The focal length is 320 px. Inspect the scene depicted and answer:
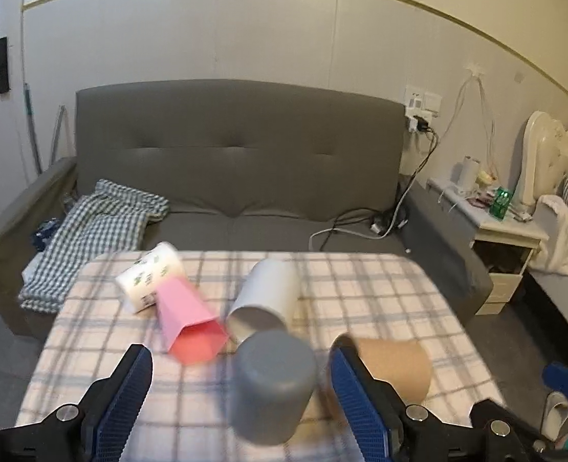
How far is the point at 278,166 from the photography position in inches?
39.97

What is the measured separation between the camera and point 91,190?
95.0cm

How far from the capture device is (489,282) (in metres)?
0.69

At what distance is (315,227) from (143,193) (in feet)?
1.90

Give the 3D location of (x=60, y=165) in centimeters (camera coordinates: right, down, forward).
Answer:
(-78.7, -26.4, 91.1)

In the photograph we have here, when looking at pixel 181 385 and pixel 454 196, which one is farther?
pixel 454 196

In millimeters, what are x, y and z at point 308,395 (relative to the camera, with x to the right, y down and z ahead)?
(22, 122, 213)

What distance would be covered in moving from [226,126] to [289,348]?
2.821 ft

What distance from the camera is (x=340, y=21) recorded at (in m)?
0.92

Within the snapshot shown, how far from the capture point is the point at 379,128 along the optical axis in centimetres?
100.8

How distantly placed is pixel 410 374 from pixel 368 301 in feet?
0.63

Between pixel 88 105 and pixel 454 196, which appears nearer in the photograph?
pixel 88 105

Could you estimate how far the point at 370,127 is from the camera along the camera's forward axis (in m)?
1.00

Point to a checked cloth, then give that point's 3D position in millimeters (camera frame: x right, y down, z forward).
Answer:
[99,236], at (-491, 4, 742)

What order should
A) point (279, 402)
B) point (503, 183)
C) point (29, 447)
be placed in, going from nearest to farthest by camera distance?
point (29, 447), point (279, 402), point (503, 183)

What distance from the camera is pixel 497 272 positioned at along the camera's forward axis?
43.97 inches

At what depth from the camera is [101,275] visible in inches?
16.06

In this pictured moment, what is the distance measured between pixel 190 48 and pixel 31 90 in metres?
0.66
